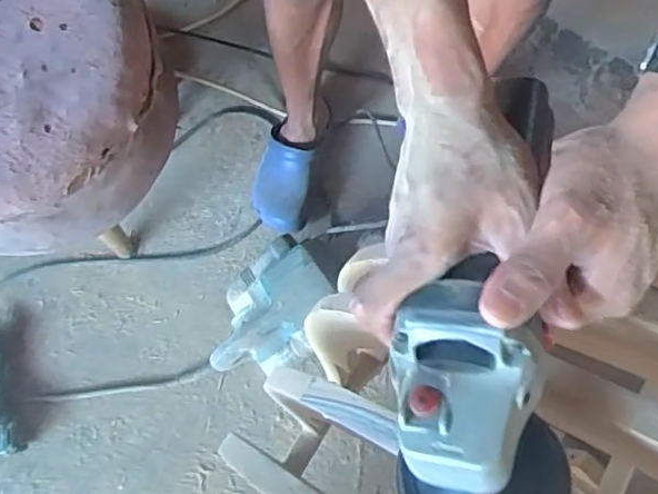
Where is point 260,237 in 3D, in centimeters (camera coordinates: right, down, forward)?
(-12.2, -1.7, 111.0)

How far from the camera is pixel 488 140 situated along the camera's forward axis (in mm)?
316

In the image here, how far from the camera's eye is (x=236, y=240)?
111.2cm

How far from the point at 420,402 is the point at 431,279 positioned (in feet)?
0.200

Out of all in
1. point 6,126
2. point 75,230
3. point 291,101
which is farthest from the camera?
point 291,101

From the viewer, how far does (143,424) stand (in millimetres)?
1010

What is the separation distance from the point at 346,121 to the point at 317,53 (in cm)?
32.9

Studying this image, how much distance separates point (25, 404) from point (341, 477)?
1.717 ft

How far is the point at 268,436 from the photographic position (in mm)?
1024

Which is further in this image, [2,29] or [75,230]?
[75,230]

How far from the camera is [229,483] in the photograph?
998 millimetres

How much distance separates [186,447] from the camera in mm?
1011

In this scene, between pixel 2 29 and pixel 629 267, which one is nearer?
pixel 629 267

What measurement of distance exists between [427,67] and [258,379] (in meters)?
0.813

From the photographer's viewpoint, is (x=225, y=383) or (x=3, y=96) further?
(x=225, y=383)

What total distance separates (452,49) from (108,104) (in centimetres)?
51.2

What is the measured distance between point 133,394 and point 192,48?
636 millimetres

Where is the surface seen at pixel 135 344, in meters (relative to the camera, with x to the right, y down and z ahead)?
(-0.330, 0.166, 1.055)

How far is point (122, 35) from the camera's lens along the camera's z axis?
740mm

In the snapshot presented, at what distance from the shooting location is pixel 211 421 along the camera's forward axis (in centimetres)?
102.8

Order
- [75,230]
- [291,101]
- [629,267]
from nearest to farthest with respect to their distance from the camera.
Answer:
[629,267] → [75,230] → [291,101]

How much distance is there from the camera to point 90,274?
3.549ft

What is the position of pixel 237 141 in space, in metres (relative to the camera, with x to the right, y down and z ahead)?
(-0.169, -0.193, 1.143)
